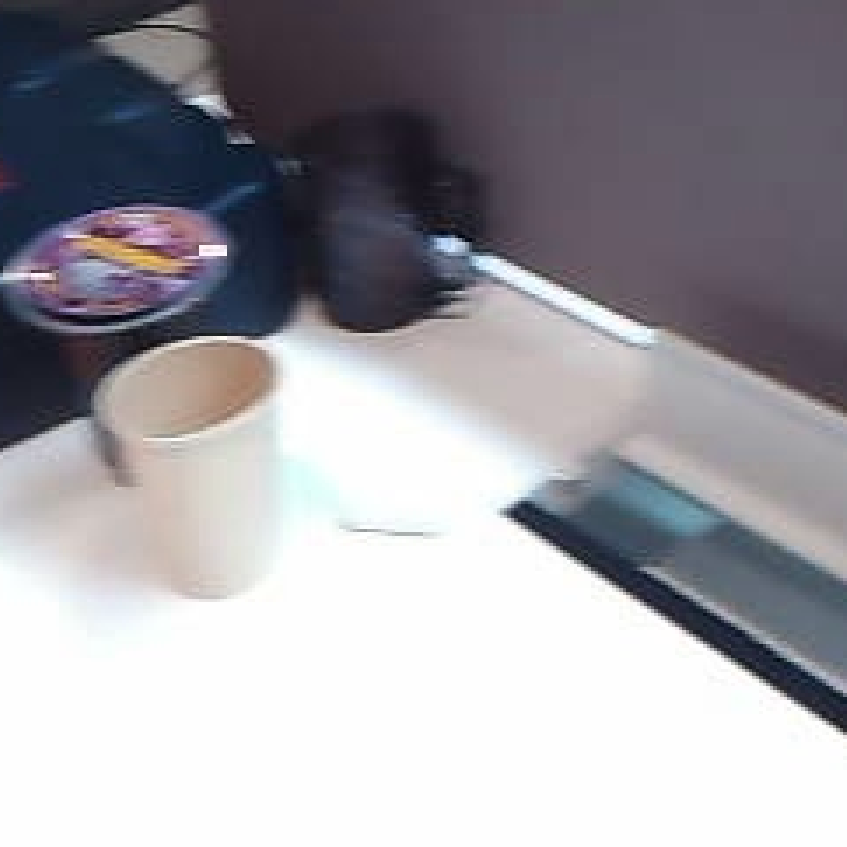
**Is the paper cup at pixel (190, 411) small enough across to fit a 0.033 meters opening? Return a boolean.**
False

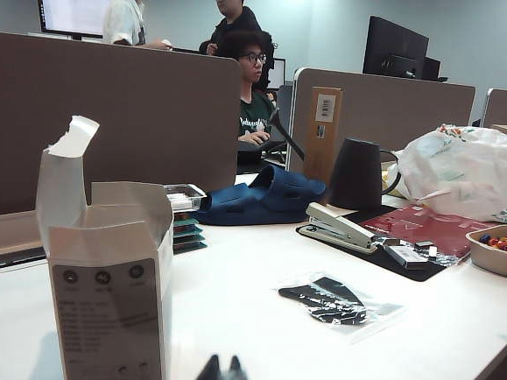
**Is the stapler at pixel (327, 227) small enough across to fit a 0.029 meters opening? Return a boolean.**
False

